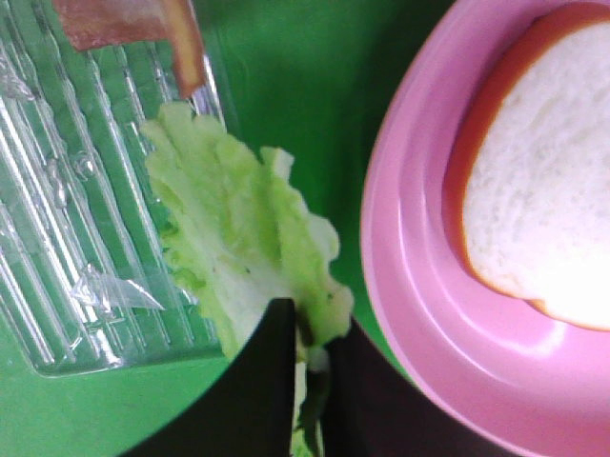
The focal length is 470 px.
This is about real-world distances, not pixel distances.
Input: How far is the point at (430, 15) away from the point at (379, 342)?
Output: 12.9 cm
Input: Estimate the camera's range to the point at (430, 15).
Output: 14.8 cm
Input: Of the point at (227, 436) and the point at (172, 64), which is a longer way from the camera?
Output: The point at (172, 64)
Input: What is the distance between the camera and the point at (236, 31)?
Output: 15.4 cm
Input: camera to the point at (379, 342) distance pls
Output: 20.1 cm
